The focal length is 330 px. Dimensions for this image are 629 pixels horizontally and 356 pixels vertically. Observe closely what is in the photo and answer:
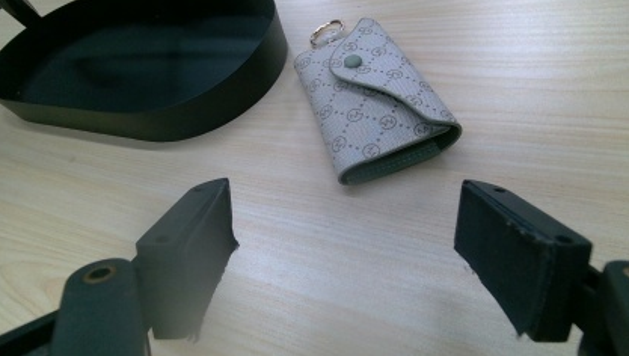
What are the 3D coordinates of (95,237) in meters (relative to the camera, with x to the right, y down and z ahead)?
(-0.132, 0.036, 0.196)

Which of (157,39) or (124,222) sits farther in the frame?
(157,39)

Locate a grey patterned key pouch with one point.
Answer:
(376, 98)

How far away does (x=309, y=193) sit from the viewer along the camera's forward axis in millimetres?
178

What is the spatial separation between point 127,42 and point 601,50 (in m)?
0.381

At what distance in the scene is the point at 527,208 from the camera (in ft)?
0.251

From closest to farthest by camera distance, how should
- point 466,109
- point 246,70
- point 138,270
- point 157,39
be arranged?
point 138,270, point 466,109, point 246,70, point 157,39

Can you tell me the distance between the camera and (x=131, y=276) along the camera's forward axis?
0.203ft

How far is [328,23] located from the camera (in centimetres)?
25.8

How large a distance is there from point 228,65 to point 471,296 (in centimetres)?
22.8

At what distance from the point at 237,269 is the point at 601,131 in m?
0.192

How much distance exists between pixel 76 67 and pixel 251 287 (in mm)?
311

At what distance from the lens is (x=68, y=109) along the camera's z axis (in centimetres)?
23.1

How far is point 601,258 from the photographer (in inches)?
5.13

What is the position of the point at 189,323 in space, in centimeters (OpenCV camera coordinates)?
(-2.8, 3.2, 7.2)

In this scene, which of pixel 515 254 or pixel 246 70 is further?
pixel 246 70

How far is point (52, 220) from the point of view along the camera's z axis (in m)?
0.212

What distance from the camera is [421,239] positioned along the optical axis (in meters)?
0.151
